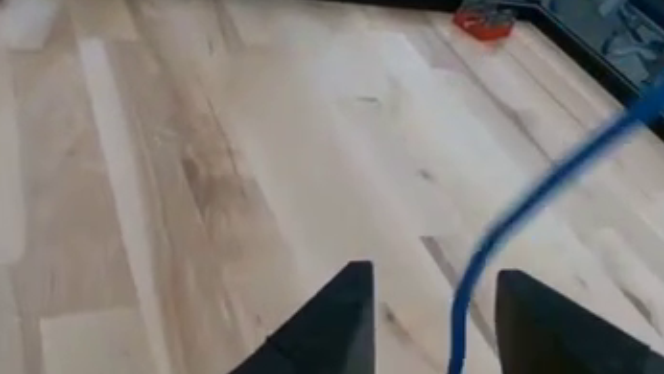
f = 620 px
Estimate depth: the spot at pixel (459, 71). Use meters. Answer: 0.602 m
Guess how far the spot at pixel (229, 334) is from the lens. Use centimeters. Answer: 31.1 cm
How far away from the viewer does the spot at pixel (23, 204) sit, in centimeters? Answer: 34.0 cm
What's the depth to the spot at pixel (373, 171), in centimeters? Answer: 44.3 cm
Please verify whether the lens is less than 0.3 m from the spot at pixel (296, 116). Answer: no
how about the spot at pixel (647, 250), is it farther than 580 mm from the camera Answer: no
